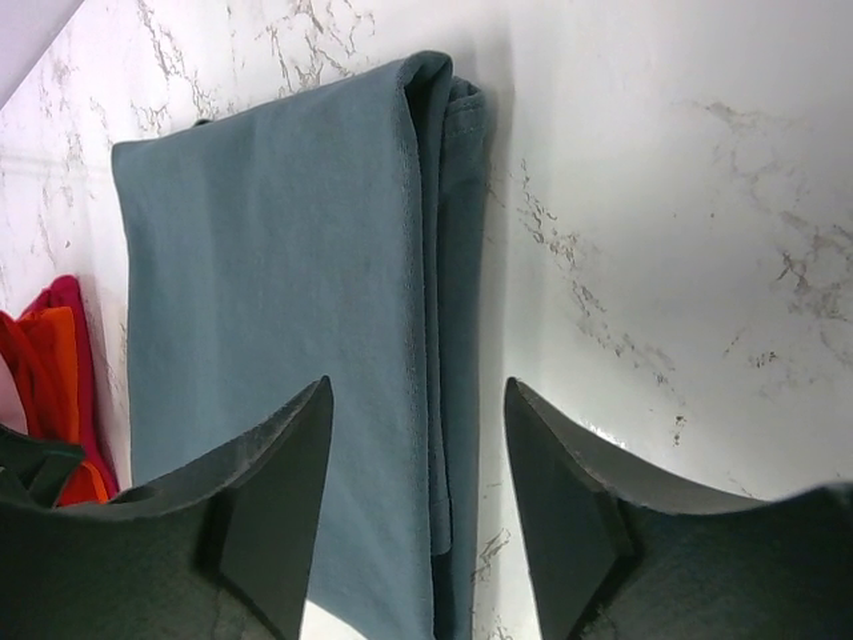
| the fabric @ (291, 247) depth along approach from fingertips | 78 millimeters |
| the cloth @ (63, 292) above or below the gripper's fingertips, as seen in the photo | above |
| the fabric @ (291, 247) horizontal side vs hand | left |
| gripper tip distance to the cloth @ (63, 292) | 431 millimeters |
